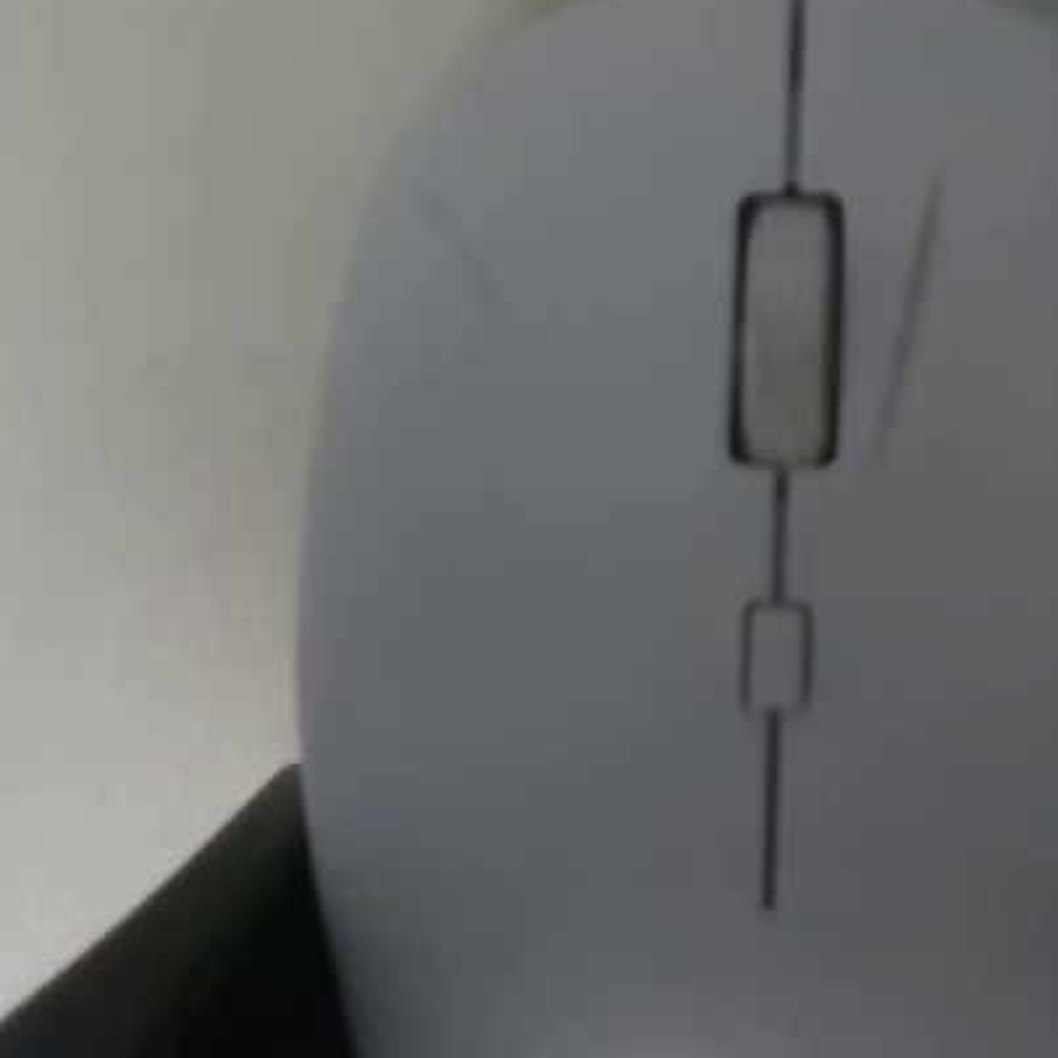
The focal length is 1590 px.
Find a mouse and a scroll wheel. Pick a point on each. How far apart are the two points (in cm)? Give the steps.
Mouse: at (783, 678), depth ≈ 9.6 cm
Scroll wheel: at (788, 232), depth ≈ 9.8 cm
Offset in the image plane ≈ 2.7 cm
Depth offset = 9.8 − 9.6 = 0.2 cm
Distance = √(offset in the image plane² + depth offset²) = √(2.7² + 0.2²) = 2.7 cm
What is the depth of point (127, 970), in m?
0.085
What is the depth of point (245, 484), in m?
0.125
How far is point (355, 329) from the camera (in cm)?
10.2
